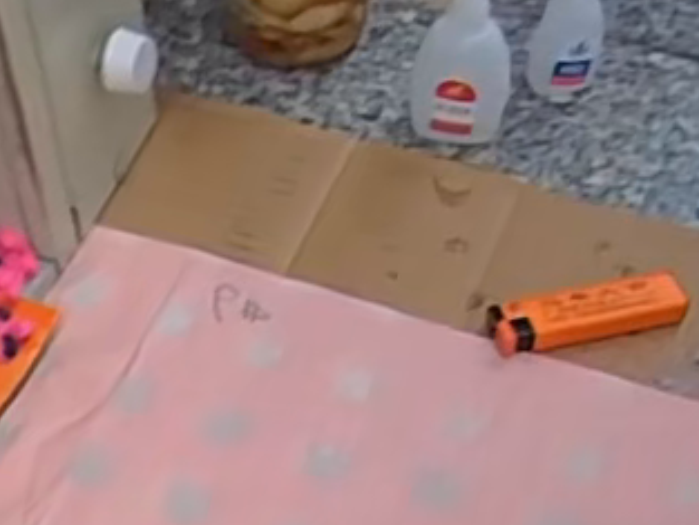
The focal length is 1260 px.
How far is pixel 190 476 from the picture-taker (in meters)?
0.472

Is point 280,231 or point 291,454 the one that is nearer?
point 291,454

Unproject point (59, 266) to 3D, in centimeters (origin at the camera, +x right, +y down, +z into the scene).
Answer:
(-12.5, 0.2, 53.9)

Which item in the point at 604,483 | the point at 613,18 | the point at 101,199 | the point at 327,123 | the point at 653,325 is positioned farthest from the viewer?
the point at 613,18

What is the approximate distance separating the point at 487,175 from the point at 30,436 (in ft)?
0.792

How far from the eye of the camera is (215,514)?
464 mm

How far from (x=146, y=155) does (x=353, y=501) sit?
209mm

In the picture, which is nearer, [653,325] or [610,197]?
[653,325]

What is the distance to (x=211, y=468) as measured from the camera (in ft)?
1.559

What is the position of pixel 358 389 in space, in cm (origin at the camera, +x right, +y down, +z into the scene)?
(0.4, 5.1, 50.5)

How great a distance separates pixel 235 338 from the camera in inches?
20.61

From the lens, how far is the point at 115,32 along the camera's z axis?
516 mm

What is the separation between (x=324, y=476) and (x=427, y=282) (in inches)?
4.34

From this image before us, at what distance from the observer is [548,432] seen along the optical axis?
49.0cm

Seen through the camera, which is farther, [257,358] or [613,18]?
[613,18]

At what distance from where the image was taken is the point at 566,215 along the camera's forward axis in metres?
0.573

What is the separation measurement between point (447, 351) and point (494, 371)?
0.022 metres

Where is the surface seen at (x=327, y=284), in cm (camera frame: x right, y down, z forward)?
(-1.0, 1.0, 54.7)

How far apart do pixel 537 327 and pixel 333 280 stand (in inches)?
3.58

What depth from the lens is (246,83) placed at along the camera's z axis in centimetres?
65.0

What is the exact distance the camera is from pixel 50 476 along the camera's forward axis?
1.556ft

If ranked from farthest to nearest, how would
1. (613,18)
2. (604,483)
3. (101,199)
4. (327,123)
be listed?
(613,18), (327,123), (101,199), (604,483)

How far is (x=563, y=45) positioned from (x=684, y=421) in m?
0.210
